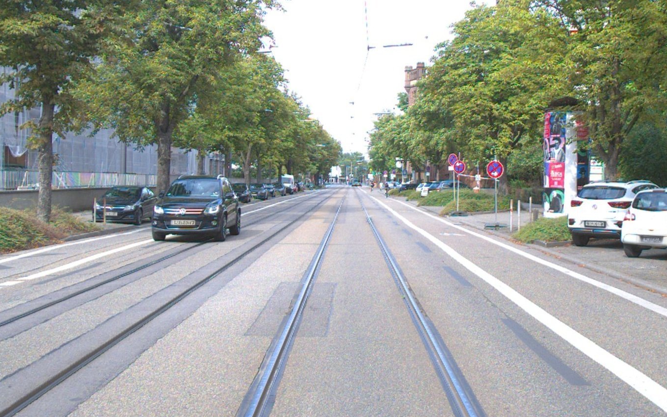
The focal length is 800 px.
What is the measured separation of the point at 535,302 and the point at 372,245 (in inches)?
374

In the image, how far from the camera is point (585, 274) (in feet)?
46.0

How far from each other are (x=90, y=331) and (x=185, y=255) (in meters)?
8.68

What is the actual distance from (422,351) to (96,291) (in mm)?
5579

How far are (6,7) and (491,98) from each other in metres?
28.6

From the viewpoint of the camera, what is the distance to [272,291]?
11.2 meters

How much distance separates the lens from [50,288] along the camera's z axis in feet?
37.9

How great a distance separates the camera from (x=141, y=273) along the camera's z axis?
43.7 feet

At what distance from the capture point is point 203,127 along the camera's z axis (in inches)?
1798

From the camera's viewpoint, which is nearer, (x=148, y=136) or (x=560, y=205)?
(x=560, y=205)

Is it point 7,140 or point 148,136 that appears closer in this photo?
point 148,136

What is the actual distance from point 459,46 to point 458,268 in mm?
29320

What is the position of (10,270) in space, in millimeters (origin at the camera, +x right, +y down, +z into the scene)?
(-5767, 1061, 14421)

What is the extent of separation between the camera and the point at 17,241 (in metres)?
18.7

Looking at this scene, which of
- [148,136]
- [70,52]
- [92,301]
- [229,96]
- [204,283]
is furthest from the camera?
[229,96]

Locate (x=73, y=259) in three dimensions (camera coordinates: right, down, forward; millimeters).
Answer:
(-5237, 966, 16227)

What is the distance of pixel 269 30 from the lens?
34.0m

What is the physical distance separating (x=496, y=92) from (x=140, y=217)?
19.5 metres

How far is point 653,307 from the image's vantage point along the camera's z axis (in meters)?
10.4

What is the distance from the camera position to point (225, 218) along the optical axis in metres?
20.7

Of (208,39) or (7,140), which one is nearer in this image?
(208,39)

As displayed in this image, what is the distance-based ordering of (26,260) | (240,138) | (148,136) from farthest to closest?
(240,138) → (148,136) → (26,260)

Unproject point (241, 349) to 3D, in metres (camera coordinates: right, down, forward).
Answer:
(-0.84, 1.22, 7.28)
